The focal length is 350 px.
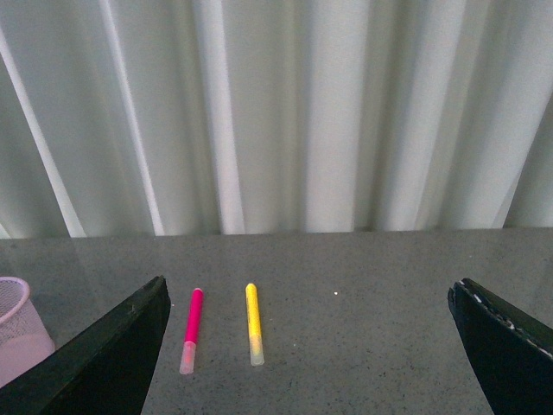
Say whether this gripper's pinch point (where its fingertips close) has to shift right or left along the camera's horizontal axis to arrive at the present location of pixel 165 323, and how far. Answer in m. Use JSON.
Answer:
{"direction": "left", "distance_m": 0.040}

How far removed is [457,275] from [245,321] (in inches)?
13.49

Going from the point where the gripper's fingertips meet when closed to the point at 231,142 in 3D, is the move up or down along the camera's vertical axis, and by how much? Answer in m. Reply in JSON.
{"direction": "up", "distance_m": 0.135}

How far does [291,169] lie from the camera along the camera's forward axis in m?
0.64

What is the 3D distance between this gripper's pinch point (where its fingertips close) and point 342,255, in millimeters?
511

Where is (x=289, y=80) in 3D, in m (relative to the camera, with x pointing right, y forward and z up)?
(0.021, 0.557, 0.212)

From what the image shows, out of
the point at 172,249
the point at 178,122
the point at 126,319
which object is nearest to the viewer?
the point at 126,319

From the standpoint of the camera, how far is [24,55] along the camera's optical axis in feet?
1.59

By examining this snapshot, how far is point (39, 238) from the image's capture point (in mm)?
696

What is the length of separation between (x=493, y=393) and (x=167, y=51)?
1.833ft

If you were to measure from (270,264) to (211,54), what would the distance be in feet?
1.11

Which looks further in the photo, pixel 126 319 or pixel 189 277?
pixel 189 277

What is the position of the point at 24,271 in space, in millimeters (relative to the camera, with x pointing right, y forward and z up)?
(-424, 573, -101)

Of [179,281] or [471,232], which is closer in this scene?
[179,281]

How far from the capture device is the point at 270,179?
2.057ft

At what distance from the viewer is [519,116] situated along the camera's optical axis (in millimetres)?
551

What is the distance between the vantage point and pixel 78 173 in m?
0.60

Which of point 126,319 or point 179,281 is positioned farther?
point 179,281

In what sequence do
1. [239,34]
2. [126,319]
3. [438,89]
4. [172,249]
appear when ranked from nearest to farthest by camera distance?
1. [126,319]
2. [239,34]
3. [438,89]
4. [172,249]

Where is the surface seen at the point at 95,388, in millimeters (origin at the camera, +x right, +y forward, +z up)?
(-36, 68, -35)

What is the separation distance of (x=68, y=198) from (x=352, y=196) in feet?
1.68

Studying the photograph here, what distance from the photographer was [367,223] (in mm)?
712

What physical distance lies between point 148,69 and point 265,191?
10.81 inches

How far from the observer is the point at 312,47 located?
1.674 ft

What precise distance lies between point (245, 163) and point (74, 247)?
1.164 feet

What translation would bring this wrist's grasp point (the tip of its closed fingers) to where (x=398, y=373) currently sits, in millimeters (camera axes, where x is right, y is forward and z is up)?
(133, 296, -166)

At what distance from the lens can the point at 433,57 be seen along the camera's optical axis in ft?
1.64
